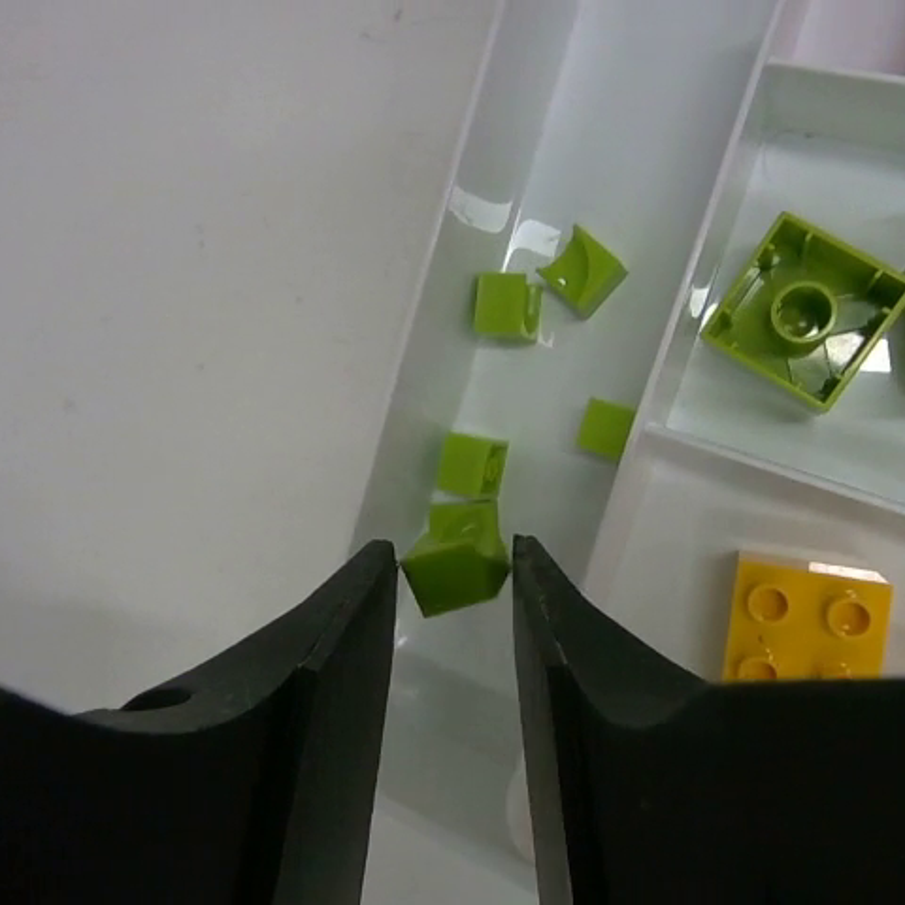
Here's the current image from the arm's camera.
[request] If the aim is to nudge the yellow lego @ 807,621 so it ends up nearer the small lime green lego @ 585,272, should the gripper contact the yellow lego @ 807,621 on its right or left side from the camera's perspective?
[reply] Right.
[request] Picture this frame reflected across its vertical center line. On which side of the yellow lego @ 807,621, right or left, does the small square studded green brick @ 608,423 land?
[reply] Right.
[request] If the image is covered over from the top downward, is the small square studded green brick @ 608,423 hidden before the small lime green lego @ 585,272?
[reply] No.
